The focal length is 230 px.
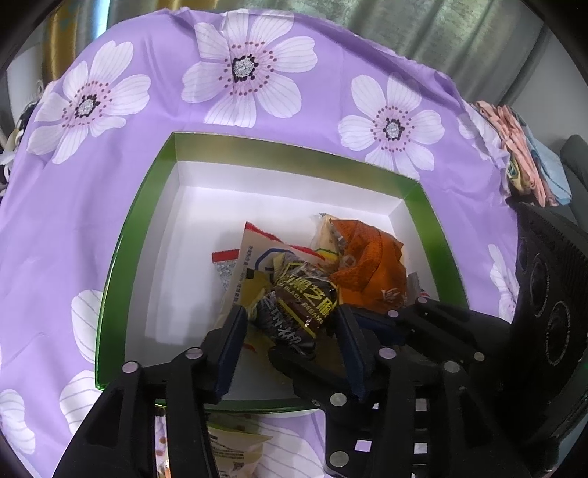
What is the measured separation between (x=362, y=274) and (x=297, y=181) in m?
0.123

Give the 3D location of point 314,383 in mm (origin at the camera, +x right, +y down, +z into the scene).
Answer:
(10, 60, 90)

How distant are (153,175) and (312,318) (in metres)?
0.148

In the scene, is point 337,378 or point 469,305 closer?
point 337,378

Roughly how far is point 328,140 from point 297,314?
34.0 cm

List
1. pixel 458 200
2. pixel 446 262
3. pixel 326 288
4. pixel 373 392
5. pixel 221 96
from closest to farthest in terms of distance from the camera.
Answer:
pixel 373 392 → pixel 326 288 → pixel 446 262 → pixel 221 96 → pixel 458 200

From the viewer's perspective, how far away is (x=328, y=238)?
0.694ft

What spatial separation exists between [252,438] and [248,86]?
1.399 feet

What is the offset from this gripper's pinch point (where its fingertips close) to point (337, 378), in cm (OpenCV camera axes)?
(2.0, 2.1, -4.3)

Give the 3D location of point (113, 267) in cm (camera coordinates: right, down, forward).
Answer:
(-9.9, 0.9, 9.7)

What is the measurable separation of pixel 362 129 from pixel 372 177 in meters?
0.204

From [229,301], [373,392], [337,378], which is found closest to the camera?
[373,392]

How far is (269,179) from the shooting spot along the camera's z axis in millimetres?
221

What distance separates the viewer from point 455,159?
381 millimetres

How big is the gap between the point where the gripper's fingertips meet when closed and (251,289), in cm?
3.3

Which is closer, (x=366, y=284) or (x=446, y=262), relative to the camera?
(x=366, y=284)

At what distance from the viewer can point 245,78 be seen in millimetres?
279

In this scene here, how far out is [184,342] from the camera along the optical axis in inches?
5.85

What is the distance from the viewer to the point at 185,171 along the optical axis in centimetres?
19.9

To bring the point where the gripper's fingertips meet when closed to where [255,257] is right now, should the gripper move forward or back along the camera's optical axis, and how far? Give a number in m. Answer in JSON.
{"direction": "forward", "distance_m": 0.024}

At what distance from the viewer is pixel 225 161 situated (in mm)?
196

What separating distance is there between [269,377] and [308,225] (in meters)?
0.153

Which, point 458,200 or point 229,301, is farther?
point 458,200

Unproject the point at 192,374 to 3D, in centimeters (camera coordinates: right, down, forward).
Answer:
(-3.4, 4.2, 6.4)

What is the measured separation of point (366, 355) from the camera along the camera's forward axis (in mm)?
74

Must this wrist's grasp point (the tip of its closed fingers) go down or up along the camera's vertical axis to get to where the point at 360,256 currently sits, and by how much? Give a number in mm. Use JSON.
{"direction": "up", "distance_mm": 31}

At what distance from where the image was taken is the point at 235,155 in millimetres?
191
